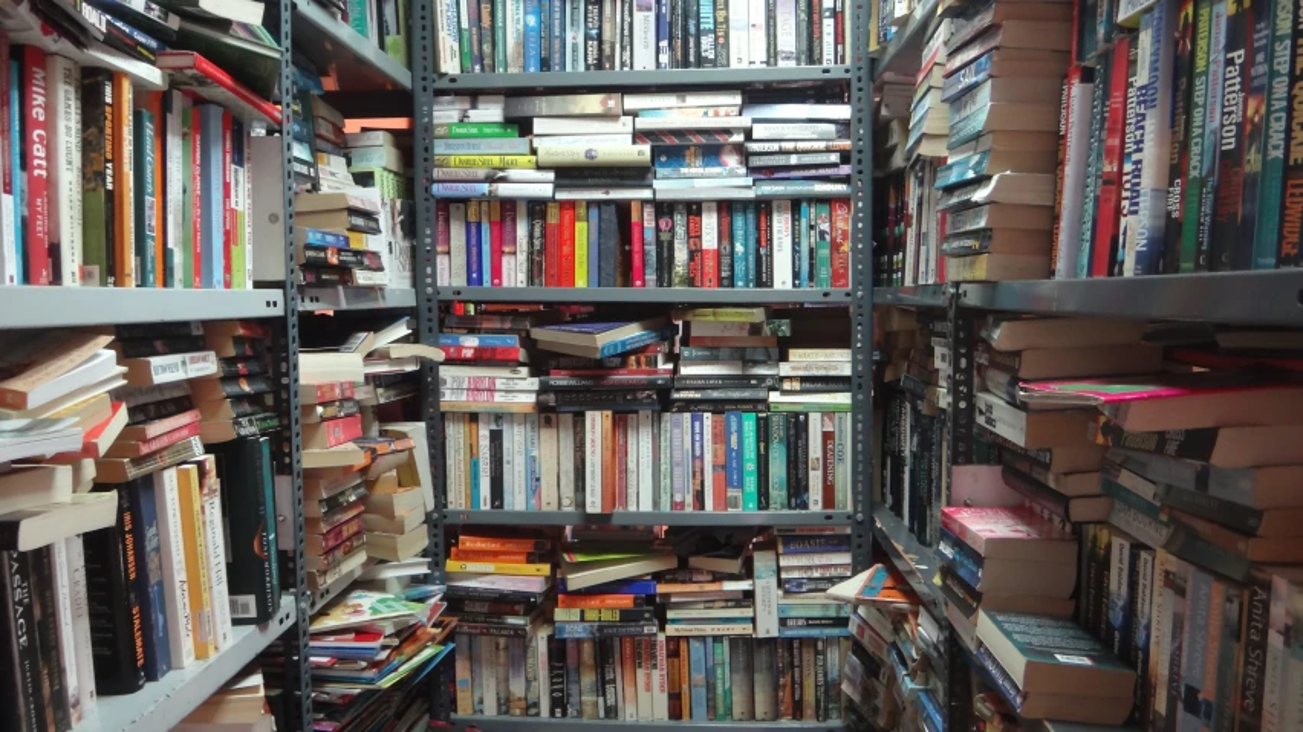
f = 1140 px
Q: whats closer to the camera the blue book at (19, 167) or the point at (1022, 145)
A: the blue book at (19, 167)
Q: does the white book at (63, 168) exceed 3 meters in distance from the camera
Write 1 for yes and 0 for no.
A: 0
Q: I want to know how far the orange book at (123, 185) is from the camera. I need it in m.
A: 1.235 meters
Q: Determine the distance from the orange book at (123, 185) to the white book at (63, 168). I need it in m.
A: 0.082 meters
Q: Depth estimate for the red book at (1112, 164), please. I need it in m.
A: 1.113 meters
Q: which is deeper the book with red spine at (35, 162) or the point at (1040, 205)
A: the point at (1040, 205)
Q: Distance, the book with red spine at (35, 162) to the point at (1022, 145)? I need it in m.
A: 1.059 meters
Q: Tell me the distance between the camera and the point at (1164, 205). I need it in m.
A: 1.016 meters
